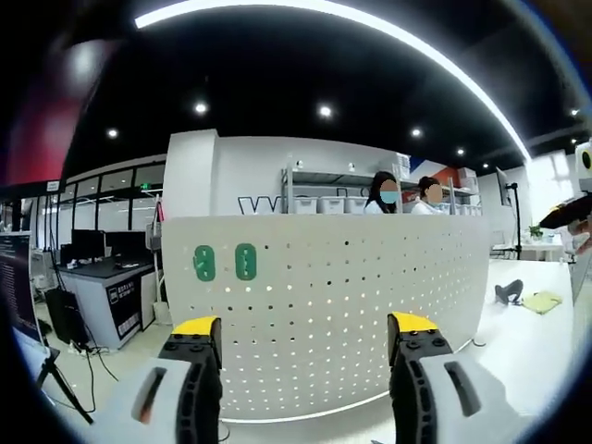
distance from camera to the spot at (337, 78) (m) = 1.88
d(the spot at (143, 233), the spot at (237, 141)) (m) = 2.03
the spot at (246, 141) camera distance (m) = 2.62
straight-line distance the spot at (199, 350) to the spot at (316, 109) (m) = 2.98
